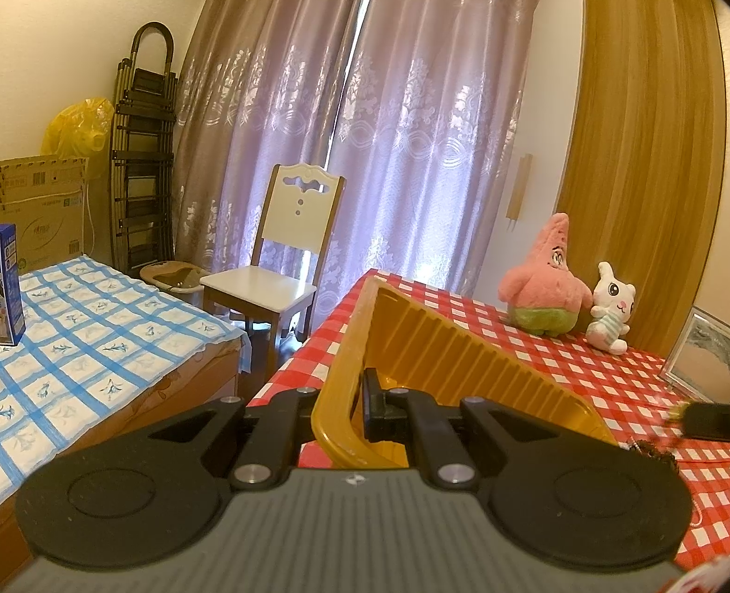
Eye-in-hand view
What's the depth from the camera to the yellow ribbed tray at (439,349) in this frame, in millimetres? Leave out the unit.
275
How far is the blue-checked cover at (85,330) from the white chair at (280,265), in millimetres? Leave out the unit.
1100
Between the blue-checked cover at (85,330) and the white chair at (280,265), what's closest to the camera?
blue-checked cover
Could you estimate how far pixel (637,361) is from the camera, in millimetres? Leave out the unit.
603
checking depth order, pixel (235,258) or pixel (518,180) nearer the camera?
pixel (518,180)
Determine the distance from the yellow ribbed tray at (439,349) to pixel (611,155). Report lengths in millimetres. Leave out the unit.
680
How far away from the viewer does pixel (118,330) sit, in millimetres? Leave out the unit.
718
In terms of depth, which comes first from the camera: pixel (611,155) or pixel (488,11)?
pixel (611,155)
